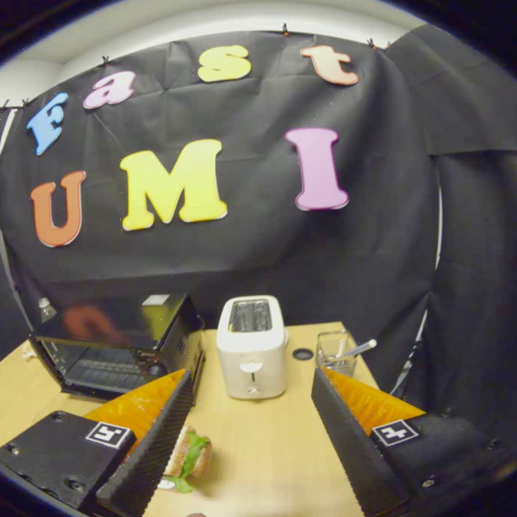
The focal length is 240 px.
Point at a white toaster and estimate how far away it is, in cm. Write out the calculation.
Position in the image: (252, 336)
Opposite edges: (217, 346), (284, 346)
Size in pixels = 284 − 217 = 67 px
True size ≈ 12.1 cm
Depth = focal length × true size ÷ size in pixels = 240 × 12.1 ÷ 67 = 43.3 cm
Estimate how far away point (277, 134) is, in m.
0.640
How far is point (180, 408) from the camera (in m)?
0.111
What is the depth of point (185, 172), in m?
0.702
